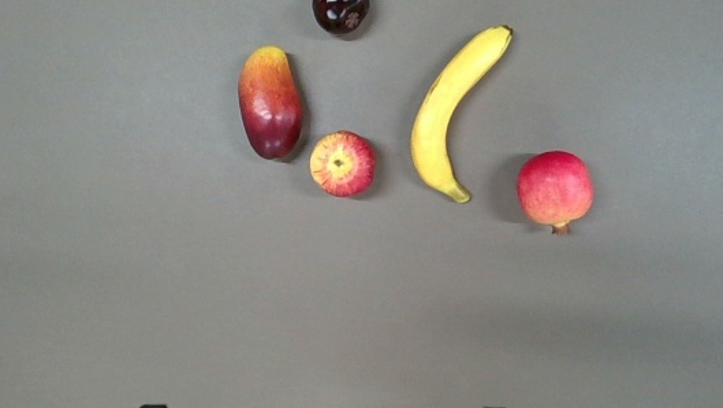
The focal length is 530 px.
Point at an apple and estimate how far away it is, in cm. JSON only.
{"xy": [340, 163], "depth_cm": 55.8}
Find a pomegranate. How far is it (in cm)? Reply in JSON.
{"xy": [554, 188], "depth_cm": 52.6}
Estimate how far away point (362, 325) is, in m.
0.642
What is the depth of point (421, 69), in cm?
59.6
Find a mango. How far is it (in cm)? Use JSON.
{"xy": [269, 100], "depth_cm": 56.6}
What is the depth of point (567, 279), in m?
0.606
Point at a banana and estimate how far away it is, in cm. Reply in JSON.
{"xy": [438, 114], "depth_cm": 55.9}
